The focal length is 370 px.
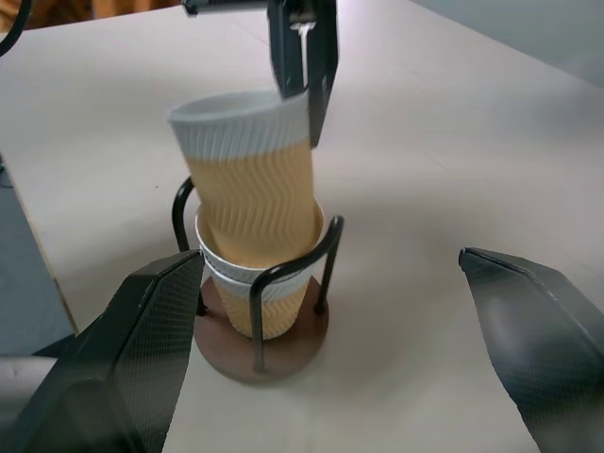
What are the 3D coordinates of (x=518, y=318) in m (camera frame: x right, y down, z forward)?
(0.047, 0.019, 0.078)

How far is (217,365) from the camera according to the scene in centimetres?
26.0

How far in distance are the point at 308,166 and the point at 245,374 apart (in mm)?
158

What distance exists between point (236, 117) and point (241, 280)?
0.090 meters

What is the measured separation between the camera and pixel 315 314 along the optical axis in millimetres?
286

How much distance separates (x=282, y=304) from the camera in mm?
230

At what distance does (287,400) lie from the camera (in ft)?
0.823

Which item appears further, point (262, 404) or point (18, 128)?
point (18, 128)

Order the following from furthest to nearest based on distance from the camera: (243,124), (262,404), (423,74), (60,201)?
(423,74) > (60,201) > (262,404) > (243,124)

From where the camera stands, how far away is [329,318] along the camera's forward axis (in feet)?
0.952

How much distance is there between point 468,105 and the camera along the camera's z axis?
0.532 meters

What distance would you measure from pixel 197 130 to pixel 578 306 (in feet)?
0.455

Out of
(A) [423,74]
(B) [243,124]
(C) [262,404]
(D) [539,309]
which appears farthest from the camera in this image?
(A) [423,74]

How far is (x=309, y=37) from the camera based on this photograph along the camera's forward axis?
167 millimetres

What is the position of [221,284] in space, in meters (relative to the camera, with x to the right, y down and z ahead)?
(-0.044, 0.034, 0.218)

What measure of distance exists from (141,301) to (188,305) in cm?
2.4

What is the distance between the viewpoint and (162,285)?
2.96 inches

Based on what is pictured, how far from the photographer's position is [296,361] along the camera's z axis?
0.872 ft

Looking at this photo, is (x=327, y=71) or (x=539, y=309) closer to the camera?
(x=539, y=309)

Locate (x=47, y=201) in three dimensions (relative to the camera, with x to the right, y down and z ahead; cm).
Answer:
(-23.7, -2.4, 35.1)

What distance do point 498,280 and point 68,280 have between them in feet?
1.033

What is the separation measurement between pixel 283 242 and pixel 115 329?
13.4 cm

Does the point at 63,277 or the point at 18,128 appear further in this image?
the point at 18,128
